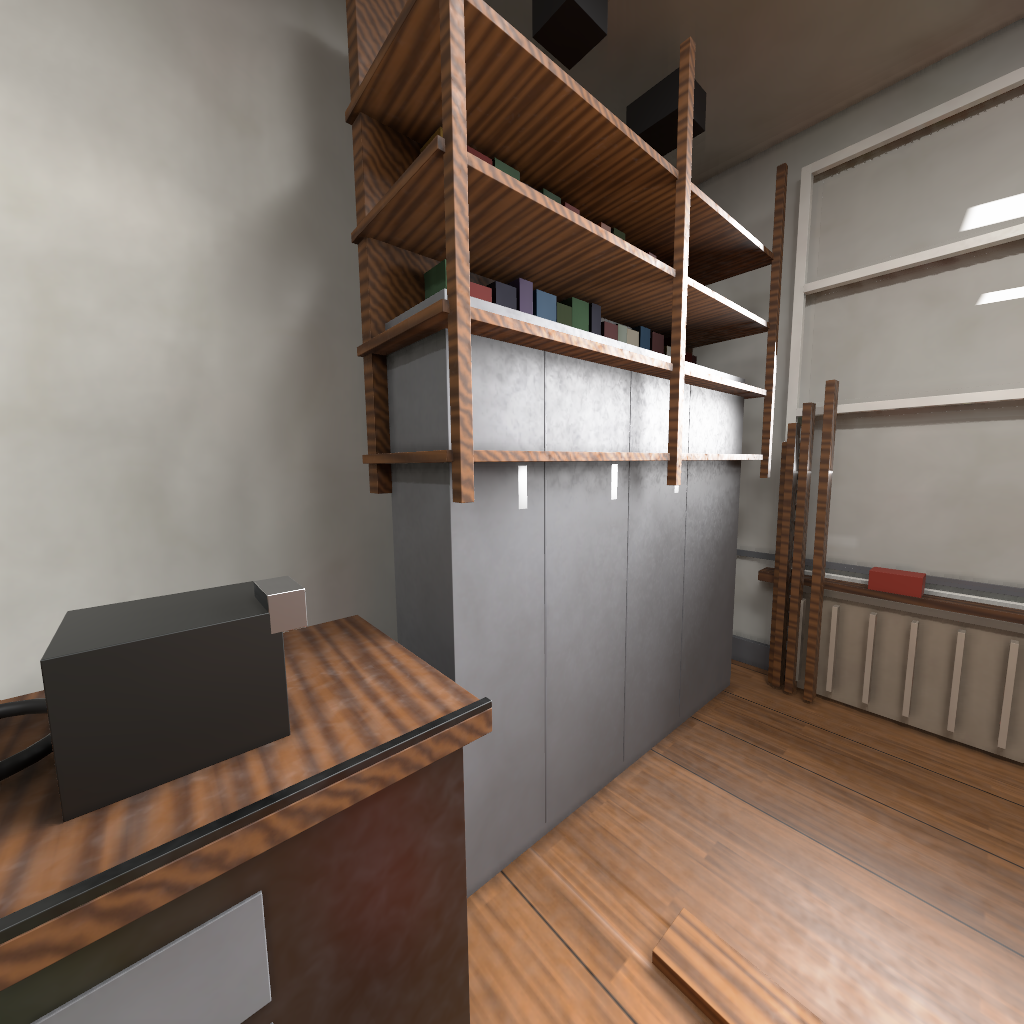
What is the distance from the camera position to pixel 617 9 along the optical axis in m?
1.746

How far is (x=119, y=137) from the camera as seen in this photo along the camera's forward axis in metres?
1.170

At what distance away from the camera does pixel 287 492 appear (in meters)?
1.514

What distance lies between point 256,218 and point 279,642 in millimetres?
1429

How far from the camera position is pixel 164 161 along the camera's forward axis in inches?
48.59

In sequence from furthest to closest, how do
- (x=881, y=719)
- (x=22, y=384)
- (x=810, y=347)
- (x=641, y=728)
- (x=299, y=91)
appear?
1. (x=810, y=347)
2. (x=881, y=719)
3. (x=641, y=728)
4. (x=299, y=91)
5. (x=22, y=384)

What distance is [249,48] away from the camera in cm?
134.3

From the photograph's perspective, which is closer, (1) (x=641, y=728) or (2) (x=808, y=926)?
(2) (x=808, y=926)

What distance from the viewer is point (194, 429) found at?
1328 millimetres

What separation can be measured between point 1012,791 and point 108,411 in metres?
3.515

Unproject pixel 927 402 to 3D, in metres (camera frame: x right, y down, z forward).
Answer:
(1.995, -0.526, 2.034)

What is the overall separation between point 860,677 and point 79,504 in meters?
3.367

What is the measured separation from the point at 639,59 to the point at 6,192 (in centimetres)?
243.7

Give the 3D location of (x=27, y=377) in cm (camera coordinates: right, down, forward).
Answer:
(-125.3, -34.8, 109.6)

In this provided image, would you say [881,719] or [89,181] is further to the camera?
[881,719]

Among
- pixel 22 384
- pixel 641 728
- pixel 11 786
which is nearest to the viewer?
pixel 11 786

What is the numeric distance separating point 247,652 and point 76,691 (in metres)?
0.197

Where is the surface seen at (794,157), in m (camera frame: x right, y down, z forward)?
(1.625, -2.040, 2.437)

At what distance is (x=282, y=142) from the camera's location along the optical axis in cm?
142.1

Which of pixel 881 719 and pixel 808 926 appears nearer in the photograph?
pixel 808 926

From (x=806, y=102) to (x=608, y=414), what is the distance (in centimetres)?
221.4

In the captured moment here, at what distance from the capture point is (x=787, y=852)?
146.3 centimetres

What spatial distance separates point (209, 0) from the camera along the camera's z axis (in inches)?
50.05
